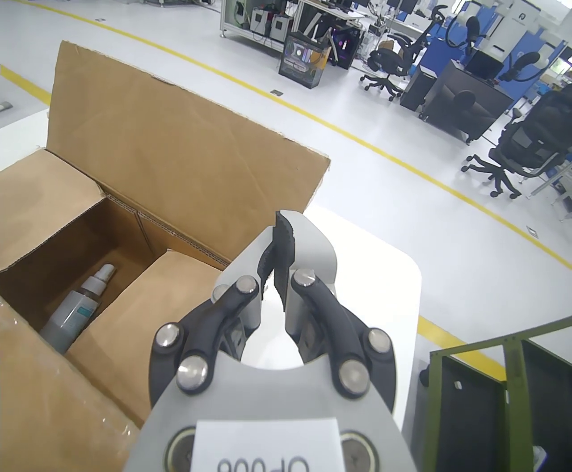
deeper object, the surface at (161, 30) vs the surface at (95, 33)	the surface at (161, 30)
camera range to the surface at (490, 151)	2.14m
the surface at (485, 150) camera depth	2.79m
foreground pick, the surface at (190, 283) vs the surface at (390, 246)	the surface at (190, 283)
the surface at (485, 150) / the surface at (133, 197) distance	4.16m
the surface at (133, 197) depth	0.22m
